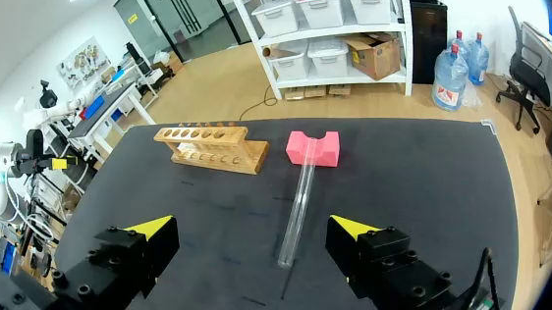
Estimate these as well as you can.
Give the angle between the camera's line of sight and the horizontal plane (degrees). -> 47
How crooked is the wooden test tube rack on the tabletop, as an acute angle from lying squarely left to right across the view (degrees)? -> 18
